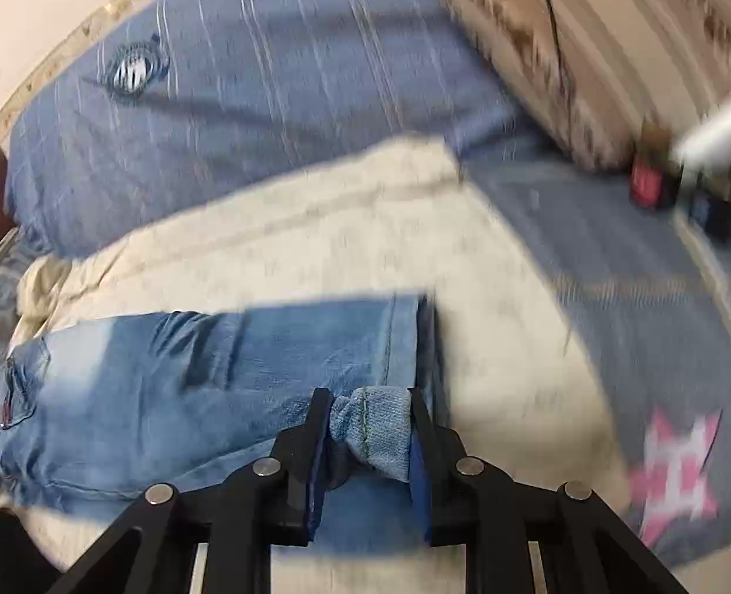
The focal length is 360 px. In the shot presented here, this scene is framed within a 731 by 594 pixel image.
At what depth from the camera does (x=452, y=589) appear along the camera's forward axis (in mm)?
121

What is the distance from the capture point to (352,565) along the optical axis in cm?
13.9

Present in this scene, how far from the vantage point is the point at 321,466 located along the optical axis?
0.086 m

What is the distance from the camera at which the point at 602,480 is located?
131 millimetres

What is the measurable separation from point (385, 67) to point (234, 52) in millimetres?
226

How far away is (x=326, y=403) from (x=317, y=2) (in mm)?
526

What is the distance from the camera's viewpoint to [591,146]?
0.277 m

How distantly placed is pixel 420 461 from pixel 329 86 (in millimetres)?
479

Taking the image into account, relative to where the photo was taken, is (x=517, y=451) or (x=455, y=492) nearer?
(x=455, y=492)

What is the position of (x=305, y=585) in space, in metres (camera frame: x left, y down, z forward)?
(0.030, 0.144, 0.136)

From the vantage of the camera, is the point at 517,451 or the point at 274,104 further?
the point at 274,104

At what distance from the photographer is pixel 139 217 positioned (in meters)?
0.531

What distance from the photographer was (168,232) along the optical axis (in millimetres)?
504

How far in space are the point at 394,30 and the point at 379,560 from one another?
54.3 centimetres

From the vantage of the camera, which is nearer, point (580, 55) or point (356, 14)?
point (580, 55)

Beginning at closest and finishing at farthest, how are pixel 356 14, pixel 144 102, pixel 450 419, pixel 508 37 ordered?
pixel 450 419, pixel 508 37, pixel 356 14, pixel 144 102

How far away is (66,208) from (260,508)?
2.597ft

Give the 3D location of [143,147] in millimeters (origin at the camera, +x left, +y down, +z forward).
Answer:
(372, -251, 483)

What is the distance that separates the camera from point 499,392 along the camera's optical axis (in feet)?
0.588

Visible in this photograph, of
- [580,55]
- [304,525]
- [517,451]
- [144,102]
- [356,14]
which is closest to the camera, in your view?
[304,525]

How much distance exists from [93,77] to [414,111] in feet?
1.970

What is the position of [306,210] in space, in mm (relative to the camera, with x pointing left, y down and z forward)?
(63, -93, 377)

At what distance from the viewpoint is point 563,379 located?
17.0 centimetres
